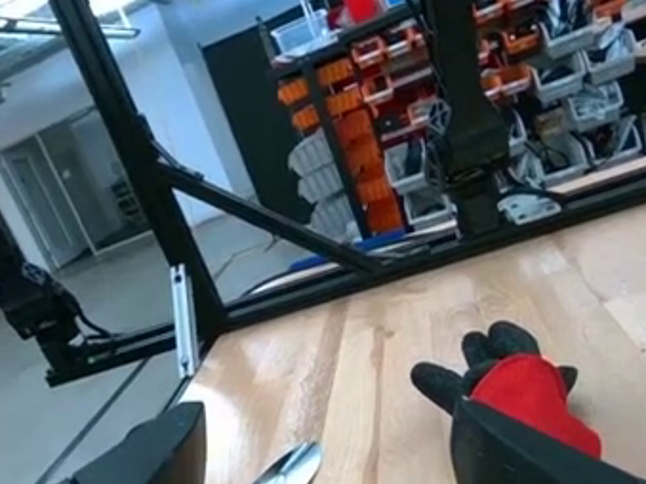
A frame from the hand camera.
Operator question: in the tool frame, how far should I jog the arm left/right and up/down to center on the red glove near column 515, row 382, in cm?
right by 12.2, then down by 9.1
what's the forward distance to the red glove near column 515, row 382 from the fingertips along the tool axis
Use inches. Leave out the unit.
7.9
